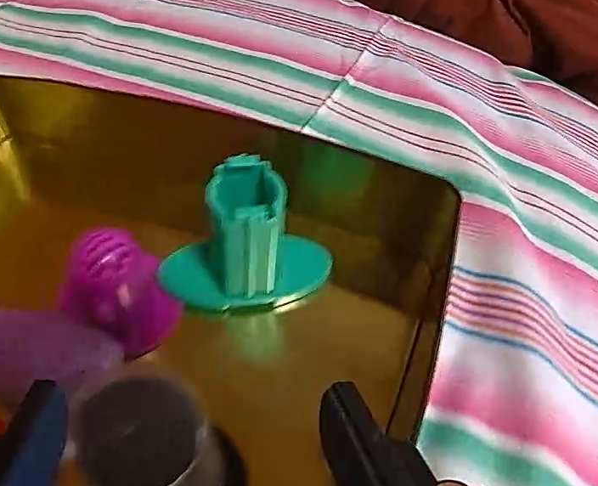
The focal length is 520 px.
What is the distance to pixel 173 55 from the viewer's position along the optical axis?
345mm

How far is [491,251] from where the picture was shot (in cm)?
25.7

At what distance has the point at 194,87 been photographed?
32.1 centimetres

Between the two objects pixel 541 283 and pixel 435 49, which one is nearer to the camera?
pixel 541 283

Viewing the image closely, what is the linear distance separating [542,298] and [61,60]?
0.351m

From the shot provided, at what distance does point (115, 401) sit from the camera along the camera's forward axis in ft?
0.433

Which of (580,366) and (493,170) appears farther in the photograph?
(493,170)

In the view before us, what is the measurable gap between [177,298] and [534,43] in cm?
34.6

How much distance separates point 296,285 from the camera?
0.753 feet

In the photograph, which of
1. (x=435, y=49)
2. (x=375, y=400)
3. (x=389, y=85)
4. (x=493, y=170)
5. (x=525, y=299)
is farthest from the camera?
(x=435, y=49)

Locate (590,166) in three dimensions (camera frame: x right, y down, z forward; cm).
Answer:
(19.8, -5.0, 30.9)

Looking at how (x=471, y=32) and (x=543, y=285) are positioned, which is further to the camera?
(x=471, y=32)

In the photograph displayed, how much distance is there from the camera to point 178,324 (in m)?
0.219

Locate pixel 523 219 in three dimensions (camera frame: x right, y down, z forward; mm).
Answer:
(128, -13, 277)

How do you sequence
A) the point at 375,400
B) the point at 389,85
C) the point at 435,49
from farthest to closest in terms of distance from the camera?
the point at 435,49 > the point at 389,85 > the point at 375,400

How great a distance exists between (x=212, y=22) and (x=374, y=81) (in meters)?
0.137

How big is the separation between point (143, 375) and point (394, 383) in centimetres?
11.1

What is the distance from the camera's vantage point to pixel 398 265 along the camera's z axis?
0.794 feet

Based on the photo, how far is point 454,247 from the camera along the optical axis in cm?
19.0

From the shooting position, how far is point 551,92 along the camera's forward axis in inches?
14.12

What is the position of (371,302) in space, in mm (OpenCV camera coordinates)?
(33, 26, 233)

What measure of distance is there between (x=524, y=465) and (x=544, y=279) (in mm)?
98

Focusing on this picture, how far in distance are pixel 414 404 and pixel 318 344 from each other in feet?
0.221
